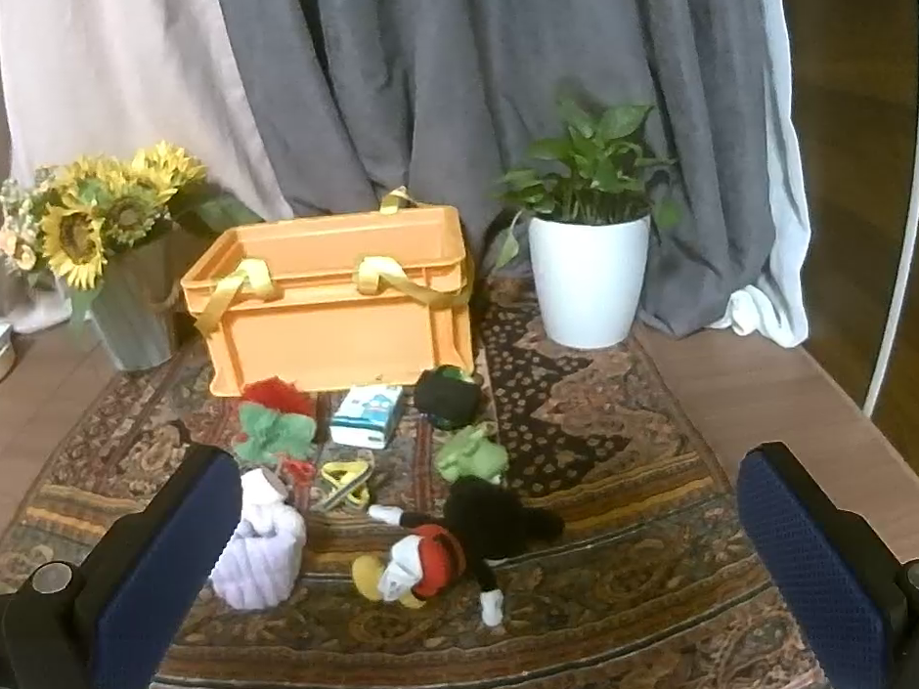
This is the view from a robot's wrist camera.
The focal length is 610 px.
### If a plate must go to the left of both the vase seen at [135, 324] and the green plush seen at [466, 452] in the image, which one must it go beside, the vase seen at [135, 324] or the green plush seen at [466, 452]?
the vase

### Sorting by position in the frame with the lowest in the image listed first, which of the vase seen at [135, 324] or the green plush seen at [466, 452] comes first?
the green plush

### Which side edge of the frame is the vase seen at [135, 324] closest to: right or left?
left

